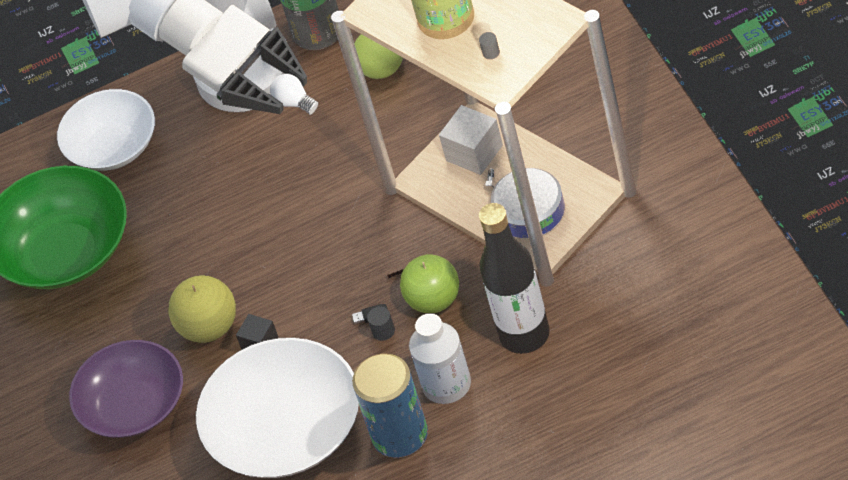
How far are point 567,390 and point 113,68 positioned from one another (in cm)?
152.8

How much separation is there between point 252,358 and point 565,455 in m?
0.394

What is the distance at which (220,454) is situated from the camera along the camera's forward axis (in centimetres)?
387.8

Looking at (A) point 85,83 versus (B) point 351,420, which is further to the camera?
(A) point 85,83

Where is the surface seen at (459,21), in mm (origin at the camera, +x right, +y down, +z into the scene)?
(40, -244, 3783)

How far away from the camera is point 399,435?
12.556 feet

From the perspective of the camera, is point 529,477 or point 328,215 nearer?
point 529,477

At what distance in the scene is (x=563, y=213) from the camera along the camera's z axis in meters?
4.013

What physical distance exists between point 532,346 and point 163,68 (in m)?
0.680

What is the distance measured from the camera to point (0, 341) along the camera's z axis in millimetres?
4071

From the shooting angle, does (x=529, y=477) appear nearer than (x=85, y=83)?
Yes

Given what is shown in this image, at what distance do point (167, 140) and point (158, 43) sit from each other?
1.018m

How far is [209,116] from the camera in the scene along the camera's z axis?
422.5 cm

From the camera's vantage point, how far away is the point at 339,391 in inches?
154.13

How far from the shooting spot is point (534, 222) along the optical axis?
12.720ft

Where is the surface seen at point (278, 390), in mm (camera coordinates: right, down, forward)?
(-170, 176, 3948)

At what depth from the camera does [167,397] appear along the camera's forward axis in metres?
3.967
